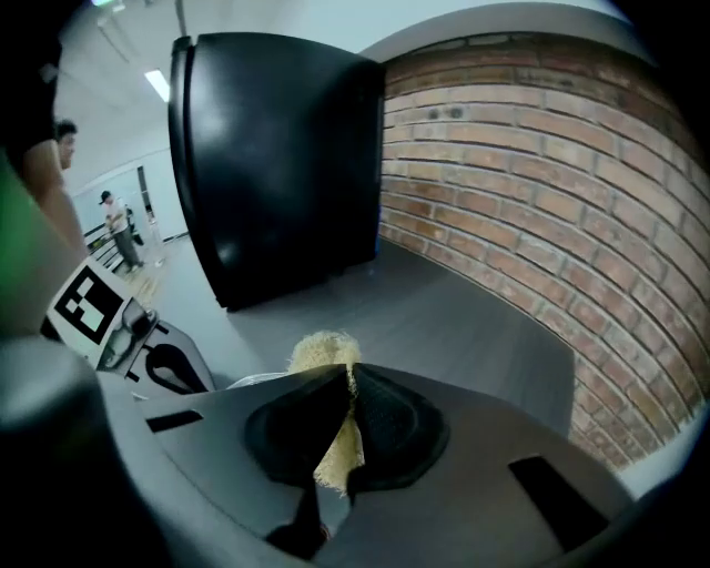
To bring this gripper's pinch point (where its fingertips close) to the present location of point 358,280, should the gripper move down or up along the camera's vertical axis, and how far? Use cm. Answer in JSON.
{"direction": "up", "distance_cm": 5.2}

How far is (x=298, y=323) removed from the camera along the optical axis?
0.934 ft

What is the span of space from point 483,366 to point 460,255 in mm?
327

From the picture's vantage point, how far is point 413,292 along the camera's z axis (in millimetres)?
375

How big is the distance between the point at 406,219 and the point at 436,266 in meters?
0.202

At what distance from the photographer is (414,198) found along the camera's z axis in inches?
19.98

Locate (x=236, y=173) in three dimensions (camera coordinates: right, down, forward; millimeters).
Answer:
(-173, -160, 199)

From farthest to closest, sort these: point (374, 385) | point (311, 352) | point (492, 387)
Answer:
point (492, 387)
point (311, 352)
point (374, 385)

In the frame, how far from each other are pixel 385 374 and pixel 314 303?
0.850ft

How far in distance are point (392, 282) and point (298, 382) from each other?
1.170 ft

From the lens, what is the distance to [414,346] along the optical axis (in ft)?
0.826

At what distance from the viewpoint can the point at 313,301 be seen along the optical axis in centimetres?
33.7

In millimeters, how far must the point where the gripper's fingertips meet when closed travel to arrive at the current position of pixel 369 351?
153

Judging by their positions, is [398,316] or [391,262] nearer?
[398,316]

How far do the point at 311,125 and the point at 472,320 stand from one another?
47.2 cm

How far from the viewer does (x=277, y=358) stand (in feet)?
0.734

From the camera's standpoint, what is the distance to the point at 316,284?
0.384 meters

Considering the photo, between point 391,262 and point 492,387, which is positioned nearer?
point 492,387

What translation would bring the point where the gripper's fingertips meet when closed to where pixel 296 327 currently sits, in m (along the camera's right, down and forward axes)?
(-0.088, 0.031, 0.170)

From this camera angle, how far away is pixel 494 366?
0.687 ft

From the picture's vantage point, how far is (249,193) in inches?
8.86

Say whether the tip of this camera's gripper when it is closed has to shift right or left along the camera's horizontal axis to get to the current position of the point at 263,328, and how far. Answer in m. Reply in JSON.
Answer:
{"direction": "left", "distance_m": 0.147}

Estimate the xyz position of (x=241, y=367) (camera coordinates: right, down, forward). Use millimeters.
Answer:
(-161, 129, 203)

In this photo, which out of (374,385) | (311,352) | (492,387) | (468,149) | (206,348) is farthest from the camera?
(468,149)

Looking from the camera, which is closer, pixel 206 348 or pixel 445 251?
pixel 206 348

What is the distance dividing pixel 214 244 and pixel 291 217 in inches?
5.51

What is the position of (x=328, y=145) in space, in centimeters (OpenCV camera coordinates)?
(-4.0, -23.7, 24.9)
